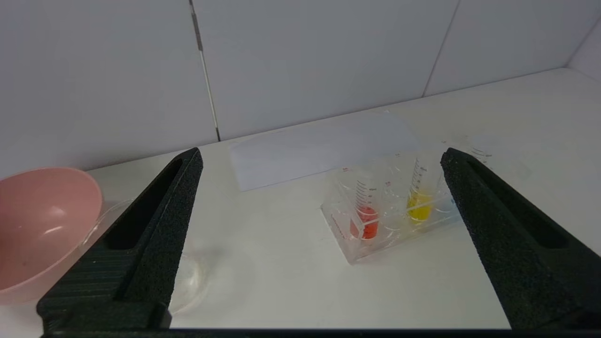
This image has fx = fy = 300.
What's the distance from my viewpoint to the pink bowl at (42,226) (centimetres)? 36.0 centimetres.
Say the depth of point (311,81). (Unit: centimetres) 47.9 centimetres.
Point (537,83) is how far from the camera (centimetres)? 63.8 centimetres.
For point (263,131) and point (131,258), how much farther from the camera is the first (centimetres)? 44.7 centimetres.
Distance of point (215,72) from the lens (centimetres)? 41.2 centimetres.
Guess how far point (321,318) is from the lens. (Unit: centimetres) 31.7 centimetres.
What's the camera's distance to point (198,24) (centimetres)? 36.1 centimetres.
